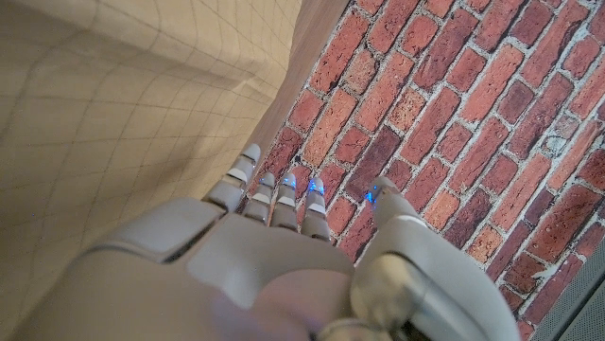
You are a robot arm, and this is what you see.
Prompt: Say the depth of the point at (319, 119). [centimeters] Round it. Format: JSON
Response: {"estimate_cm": 52}

Prompt: Checking: how far is the point at (527, 325) from my camera right now, in centimeters? Round it. Format: JSON
Response: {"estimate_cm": 53}

Prompt: Can you estimate how far the point at (529, 104) is from the point at (346, 94), in centimeters? Round it. Format: JSON
Response: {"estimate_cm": 43}

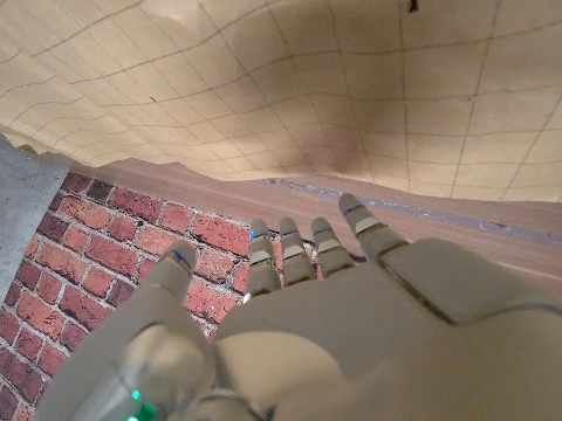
Prompt: Say the depth of the point at (413, 235). [centimeters] Round it. Format: JSON
Response: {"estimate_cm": 31}

Prompt: Checking: how far is the point at (142, 195) from my camera right now, in centimeters? Round it. Format: JSON
Response: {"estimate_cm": 68}

Prompt: Can you estimate how far the point at (207, 194) is from the point at (122, 201), in centimeters? Round it. Format: JSON
Response: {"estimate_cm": 39}

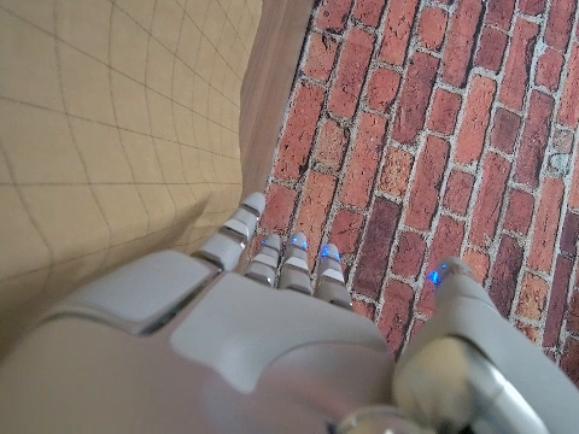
Prompt: Say the depth of the point at (282, 147). [centimeters] Round it. Format: JSON
Response: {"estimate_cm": 54}

Prompt: Checking: how far is the point at (415, 240) from my camera right now, in centimeters? Round it. Format: JSON
Response: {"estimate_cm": 51}

Prompt: Can you estimate how far the point at (265, 75) is from the point at (341, 235), in centimeters? Round it. Format: JSON
Response: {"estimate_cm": 29}

